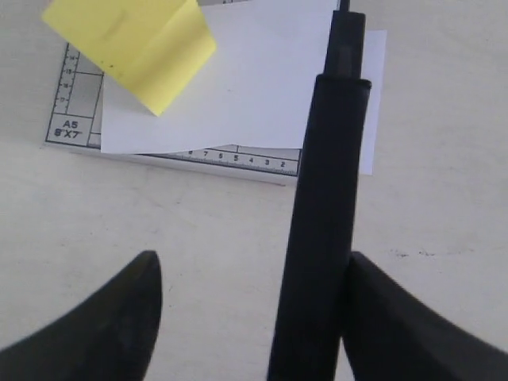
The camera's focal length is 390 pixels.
Counting only the direction the gripper points, the white paper near (249,97) is ahead of the jaw tips by 0.151 meters.
In this camera frame, the fingers aim at the white paper near (249,97) once they move up.
